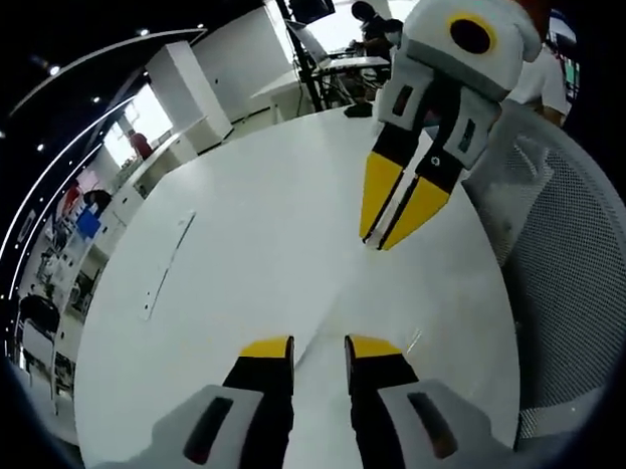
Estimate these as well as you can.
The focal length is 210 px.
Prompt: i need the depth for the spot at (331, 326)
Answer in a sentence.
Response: The scene depth at the spot at (331, 326) is 22.1 cm.

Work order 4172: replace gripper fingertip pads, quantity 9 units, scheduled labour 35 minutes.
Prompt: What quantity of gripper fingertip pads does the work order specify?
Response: The work order specifies 9 units of gripper fingertip pads.

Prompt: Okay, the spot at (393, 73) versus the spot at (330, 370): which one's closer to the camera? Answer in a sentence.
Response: The spot at (393, 73) and the spot at (330, 370) differ in depth, and the closer of them is the spot at (393, 73).

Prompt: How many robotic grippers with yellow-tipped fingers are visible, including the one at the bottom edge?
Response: Two grippers.

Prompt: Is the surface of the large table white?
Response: Yes, it is white.

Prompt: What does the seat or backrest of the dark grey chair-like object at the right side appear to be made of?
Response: It appears to be made of a woven mesh material.

